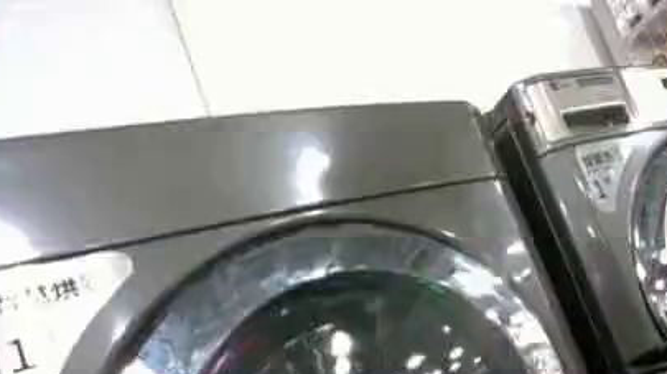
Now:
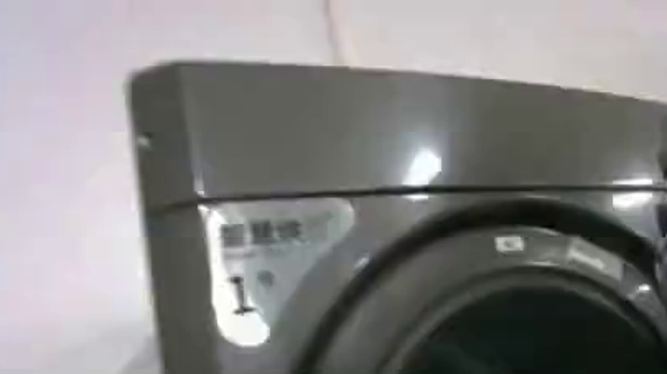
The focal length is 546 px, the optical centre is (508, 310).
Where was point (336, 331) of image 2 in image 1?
[125, 370]
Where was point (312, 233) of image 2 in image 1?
[89, 286]
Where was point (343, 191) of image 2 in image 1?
[119, 244]
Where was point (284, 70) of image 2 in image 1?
[39, 138]
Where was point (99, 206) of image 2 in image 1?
out of view
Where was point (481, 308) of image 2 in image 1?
[270, 325]
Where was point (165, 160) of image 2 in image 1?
out of view
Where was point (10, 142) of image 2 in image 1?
out of view
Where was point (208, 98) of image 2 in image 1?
out of view
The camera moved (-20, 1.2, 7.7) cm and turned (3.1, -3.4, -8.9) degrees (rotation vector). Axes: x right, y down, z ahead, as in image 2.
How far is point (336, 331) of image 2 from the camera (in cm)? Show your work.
Same point in image 1: (125, 370)
Lens distortion: small
Without the rotation = (125, 370) rotated by (-3.1, 3.4, 8.9) degrees = (163, 341)
Shift in x = 163 - 336 = -173 px
Pixels from centre = 163 - 508 = -345 px
Depth = (focal length × move right - pixels from centre × move ahead) / shift = (546 × (-20) - (-345) × 7.7) / (-173) = (-10920 - (-2656.5)) / (-173) = -8263.5 / (-173) = 47.8 cm
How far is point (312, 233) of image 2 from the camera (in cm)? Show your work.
Same point in image 1: (89, 286)
Lens distortion: small
Without the rotation = (89, 286) rotated by (-3.1, 3.4, 8.9) degrees = (146, 257)
Shift in x = 146 - 312 = -166 px
Pixels from centre = 146 - 508 = -362 px
Depth = (focal length × move right - pixels from centre × move ahead) / shift = (546 × (-20) - (-362) × 7.7) / (-166) = (-10920 - (-2787.4)) / (-166) = -8132.6 / (-166) = 49.0 cm
